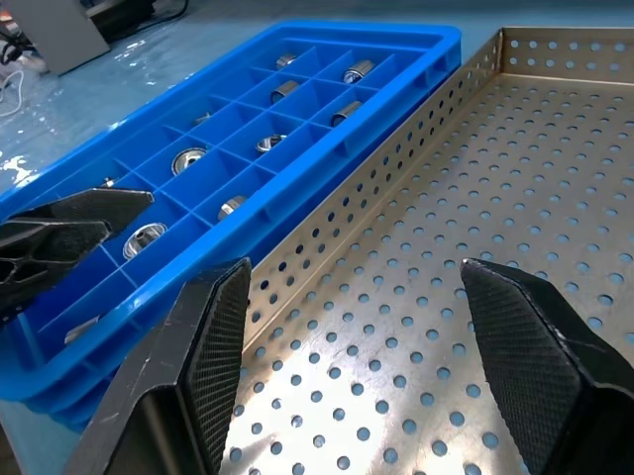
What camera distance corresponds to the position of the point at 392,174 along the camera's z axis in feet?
0.90

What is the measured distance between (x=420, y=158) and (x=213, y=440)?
26.1cm

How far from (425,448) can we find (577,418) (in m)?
0.12

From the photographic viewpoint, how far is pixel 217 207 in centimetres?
26.5

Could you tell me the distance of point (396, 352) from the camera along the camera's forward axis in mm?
195

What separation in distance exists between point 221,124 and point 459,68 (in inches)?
8.23

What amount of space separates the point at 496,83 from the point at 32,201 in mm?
407

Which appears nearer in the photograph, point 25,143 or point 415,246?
point 415,246

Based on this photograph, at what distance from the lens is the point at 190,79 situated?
391mm

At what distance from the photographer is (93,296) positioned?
0.23 metres

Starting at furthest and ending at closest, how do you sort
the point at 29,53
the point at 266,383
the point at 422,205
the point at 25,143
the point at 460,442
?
the point at 29,53 → the point at 25,143 → the point at 422,205 → the point at 266,383 → the point at 460,442

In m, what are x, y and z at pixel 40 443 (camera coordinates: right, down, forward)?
(-0.146, 0.111, 0.210)

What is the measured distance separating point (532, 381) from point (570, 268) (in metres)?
0.16

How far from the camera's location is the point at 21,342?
199 millimetres

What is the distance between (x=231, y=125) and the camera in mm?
368

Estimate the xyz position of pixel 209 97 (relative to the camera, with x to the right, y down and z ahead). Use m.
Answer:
(-0.104, -0.145, 0.399)

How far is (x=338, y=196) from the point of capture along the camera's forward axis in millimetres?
236

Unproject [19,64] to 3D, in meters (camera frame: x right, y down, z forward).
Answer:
(-0.644, -0.387, 0.855)

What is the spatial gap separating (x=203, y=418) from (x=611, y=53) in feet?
1.21

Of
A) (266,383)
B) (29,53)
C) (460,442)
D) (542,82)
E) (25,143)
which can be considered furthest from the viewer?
(29,53)

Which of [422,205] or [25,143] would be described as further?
[25,143]

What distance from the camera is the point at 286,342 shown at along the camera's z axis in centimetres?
21.5

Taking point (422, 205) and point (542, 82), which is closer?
point (422, 205)
